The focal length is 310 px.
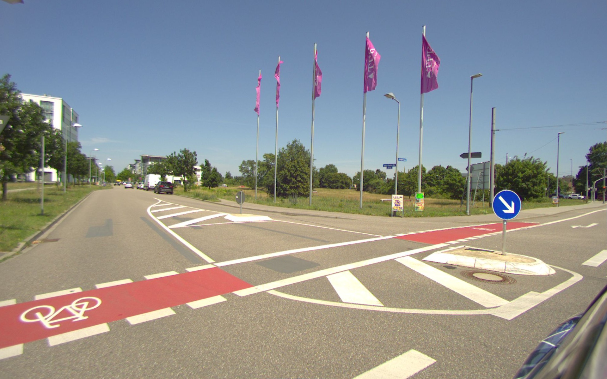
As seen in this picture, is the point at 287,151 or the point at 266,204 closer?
the point at 266,204

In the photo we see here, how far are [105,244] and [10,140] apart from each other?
1518 cm

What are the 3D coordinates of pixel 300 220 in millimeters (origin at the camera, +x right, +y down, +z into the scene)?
(42, 1483, 13891)

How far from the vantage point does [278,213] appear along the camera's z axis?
1791 cm

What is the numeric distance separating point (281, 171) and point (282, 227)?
152ft

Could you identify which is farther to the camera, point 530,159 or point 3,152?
point 530,159

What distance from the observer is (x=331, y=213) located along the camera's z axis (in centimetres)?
1744

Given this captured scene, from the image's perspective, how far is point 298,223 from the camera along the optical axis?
41.6 ft

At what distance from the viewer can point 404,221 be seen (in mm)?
15308

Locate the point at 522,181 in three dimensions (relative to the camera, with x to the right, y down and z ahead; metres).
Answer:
(50.66, -0.95, 71.45)

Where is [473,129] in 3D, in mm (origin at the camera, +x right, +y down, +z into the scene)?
(11082, -3501, 20042)

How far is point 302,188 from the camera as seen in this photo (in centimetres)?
5726

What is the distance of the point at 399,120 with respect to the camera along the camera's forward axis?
59.7 feet

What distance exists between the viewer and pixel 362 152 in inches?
863

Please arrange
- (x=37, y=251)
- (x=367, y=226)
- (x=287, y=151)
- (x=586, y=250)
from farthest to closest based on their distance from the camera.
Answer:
(x=287, y=151) → (x=367, y=226) → (x=586, y=250) → (x=37, y=251)

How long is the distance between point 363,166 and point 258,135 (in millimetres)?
11721

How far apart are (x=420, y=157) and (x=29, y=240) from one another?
20100mm

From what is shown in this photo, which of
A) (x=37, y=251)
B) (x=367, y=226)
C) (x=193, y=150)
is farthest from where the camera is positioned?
(x=193, y=150)

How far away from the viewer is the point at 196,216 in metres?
14.4

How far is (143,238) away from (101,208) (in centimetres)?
1130

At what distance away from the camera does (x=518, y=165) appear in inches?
2888

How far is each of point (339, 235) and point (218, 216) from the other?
680cm
